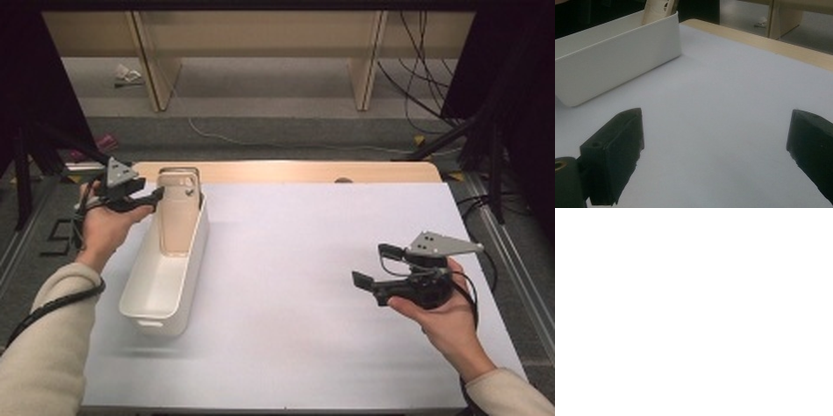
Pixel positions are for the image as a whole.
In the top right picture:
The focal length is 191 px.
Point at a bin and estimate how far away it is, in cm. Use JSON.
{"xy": [600, 53], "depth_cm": 32.6}
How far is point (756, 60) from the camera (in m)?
0.397
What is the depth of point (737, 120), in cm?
28.2
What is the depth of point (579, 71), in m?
0.320
